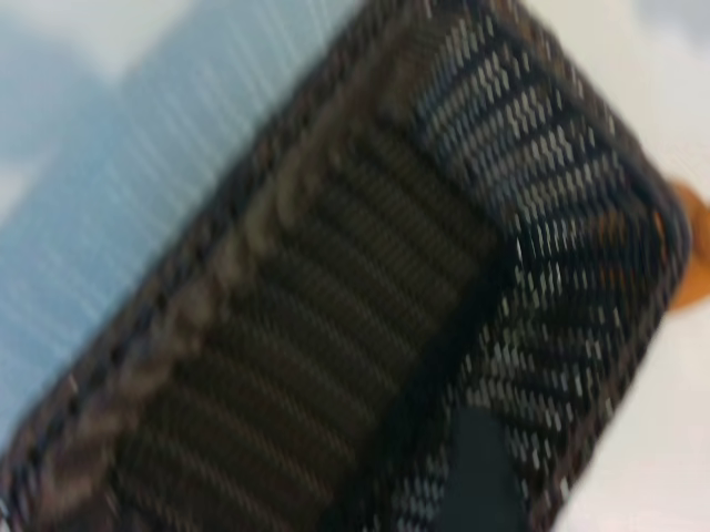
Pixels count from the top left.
Question: Depth of point (332, 437) from the viewer?
Answer: 0.305 metres.

Question: Tell me how far into the scene point (78, 336) sits, measured from the camera.
Answer: 0.277 metres.

Question: Report the depth value at point (210, 360).
Answer: 0.281 metres.

Question: Which is at a greater distance from the camera, point (344, 478) or point (631, 428)?
Answer: Point (631, 428).

Question: Give the depth of point (401, 244) relative to the camera.
Answer: 0.321 metres.

Question: Please tell me the depth of point (134, 175) as seen from the camera.
Answer: 0.287 metres.

Question: If you stretched a string from point (332, 437) straight to point (78, 336), how long would it be?
Answer: 0.136 metres.

